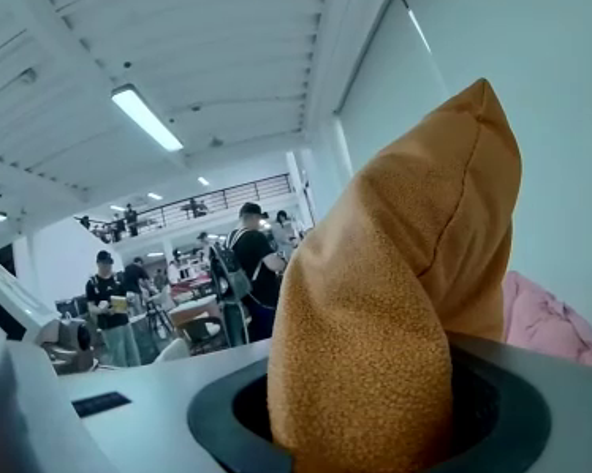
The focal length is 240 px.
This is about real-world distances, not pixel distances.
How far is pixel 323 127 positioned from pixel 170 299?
4.107 meters

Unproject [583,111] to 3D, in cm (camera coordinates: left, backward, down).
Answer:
(-85.4, -32.2, -38.6)

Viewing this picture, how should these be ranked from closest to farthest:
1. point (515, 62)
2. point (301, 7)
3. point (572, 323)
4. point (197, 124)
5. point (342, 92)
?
point (572, 323)
point (515, 62)
point (301, 7)
point (342, 92)
point (197, 124)

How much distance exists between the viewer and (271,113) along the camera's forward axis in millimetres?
3000

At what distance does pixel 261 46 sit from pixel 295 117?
1.459 metres

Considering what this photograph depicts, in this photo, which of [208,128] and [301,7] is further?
[208,128]

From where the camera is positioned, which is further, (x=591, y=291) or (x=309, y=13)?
(x=309, y=13)

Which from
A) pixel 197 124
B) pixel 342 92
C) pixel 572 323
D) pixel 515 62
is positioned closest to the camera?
pixel 572 323

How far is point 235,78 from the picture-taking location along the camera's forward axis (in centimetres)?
218.8

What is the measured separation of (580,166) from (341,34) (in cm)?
187.8

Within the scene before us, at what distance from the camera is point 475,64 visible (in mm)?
680

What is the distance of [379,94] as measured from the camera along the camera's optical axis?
159.5 cm

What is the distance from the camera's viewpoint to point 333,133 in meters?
2.681

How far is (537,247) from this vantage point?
0.644 metres

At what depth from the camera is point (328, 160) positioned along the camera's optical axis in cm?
287.1

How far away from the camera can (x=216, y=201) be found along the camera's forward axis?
562.0 cm

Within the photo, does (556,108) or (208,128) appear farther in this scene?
(208,128)

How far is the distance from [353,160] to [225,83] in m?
1.585

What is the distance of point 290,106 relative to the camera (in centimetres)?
292.5

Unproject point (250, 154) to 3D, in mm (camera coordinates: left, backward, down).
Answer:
(715, -3609, -1213)

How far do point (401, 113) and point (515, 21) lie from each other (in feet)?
3.163

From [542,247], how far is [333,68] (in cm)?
219.8

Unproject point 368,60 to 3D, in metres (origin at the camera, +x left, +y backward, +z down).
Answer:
(-0.502, -1.605, -1.450)
